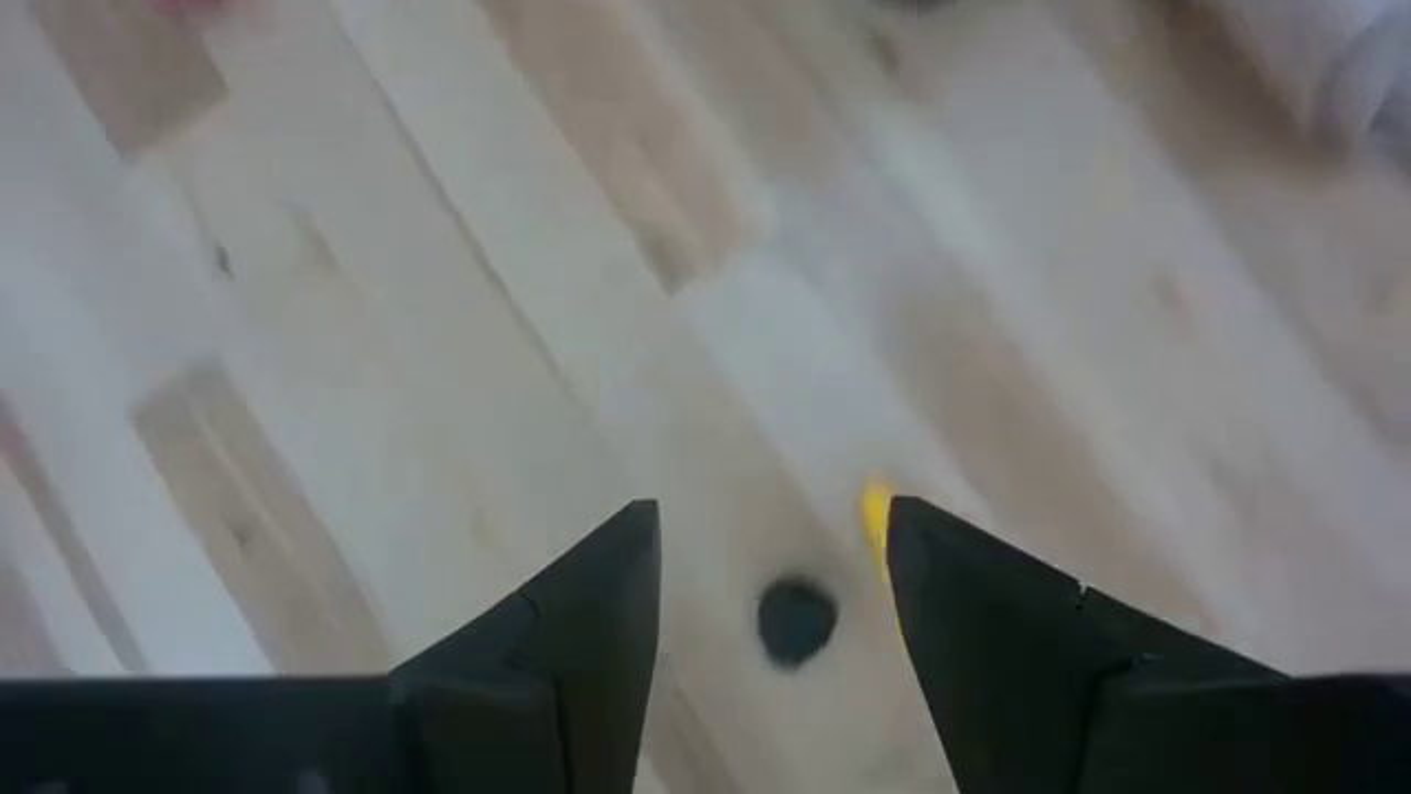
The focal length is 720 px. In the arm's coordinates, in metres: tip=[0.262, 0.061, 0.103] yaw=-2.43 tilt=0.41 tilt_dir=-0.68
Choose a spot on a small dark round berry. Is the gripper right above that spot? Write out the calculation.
Small dark round berry: at (796, 623)
Going straight down, the gripper lands at: (770, 478)
Gap right in the picture ≈ 0.008 m
Gap up in the picture ≈ -0.045 m
Picture right, in the arm's axes = (cos(yaw), sin(yaw)) = (cos(-2.43), sin(-2.43)) = (-0.757, -0.653)
Picture up, in the arm's axes = (-sin(yaw), cos(yaw)) = (0.653, -0.757)
Move = gap right × picture right + gap up × picture up = 0.008 × (-0.757, -0.653) + (-0.045) × (0.653, -0.757) = (-0.035, 0.029) m
Goal = tip + move = (0.262, 0.061) + (-0.035, 0.029) = (0.227, 0.090) m
Length of the move = √((-0.035)² + 0.029²) = 0.045 m
Lined up (within 0.02 m)? 0.045 ≥ 0.02, so no
